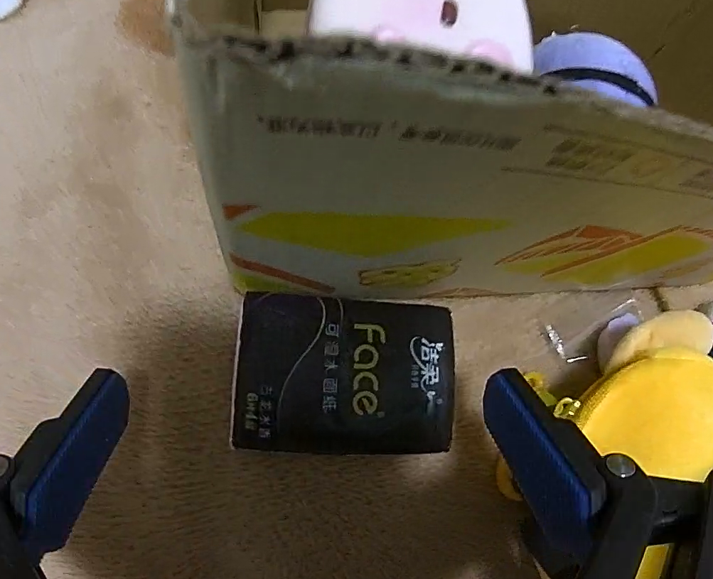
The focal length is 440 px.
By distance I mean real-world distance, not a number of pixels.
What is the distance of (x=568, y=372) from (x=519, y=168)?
0.403 ft

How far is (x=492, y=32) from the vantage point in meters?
0.08

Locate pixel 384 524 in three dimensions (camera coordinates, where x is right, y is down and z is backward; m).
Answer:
(0.011, 0.079, -0.132)

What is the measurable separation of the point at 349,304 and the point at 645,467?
10.7cm

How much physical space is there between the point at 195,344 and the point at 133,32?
5.85 inches

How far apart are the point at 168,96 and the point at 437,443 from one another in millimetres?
163

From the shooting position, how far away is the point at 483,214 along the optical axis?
8.3cm

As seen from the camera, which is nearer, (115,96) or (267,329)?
(267,329)

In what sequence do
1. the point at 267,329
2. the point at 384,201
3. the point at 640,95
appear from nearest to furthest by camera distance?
the point at 384,201
the point at 267,329
the point at 640,95

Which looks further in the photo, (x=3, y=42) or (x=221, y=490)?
(x=3, y=42)

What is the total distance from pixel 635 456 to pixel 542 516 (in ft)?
0.18

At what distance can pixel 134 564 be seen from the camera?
0.11 metres

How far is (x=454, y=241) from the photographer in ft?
0.32

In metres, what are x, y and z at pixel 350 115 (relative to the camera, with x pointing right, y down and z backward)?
(0.000, -0.021, -0.049)

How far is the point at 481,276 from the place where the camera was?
0.421ft

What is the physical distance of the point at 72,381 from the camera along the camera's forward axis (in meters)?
0.12

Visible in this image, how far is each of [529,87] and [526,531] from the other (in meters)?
0.14

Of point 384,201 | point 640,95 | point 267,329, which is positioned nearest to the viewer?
point 384,201

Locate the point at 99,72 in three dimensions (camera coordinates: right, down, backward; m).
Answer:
(-0.112, -0.095, -0.151)

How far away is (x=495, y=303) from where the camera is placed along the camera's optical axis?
6.28 inches

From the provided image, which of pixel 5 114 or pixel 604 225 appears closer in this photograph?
pixel 604 225

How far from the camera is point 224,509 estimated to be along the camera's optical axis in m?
0.12

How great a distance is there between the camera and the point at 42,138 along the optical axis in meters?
0.14
